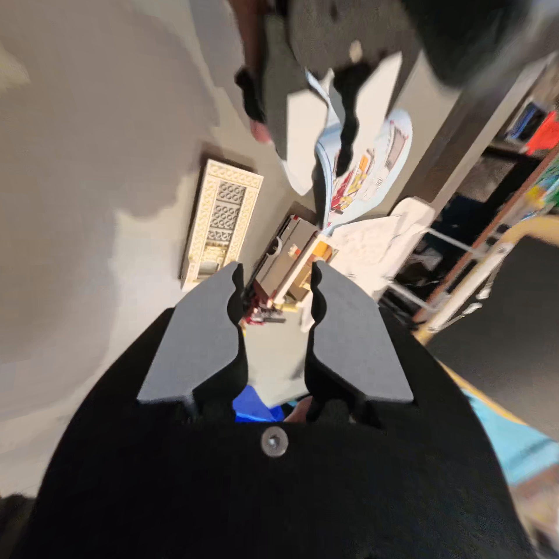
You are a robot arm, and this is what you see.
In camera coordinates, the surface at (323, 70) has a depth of 11.8 centimetres.
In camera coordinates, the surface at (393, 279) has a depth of 203.8 centimetres.
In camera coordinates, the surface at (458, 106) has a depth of 37.2 centimetres.
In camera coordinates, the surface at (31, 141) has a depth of 17.4 centimetres.
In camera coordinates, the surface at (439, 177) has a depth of 46.3 centimetres.
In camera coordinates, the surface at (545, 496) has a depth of 358.3 centimetres.
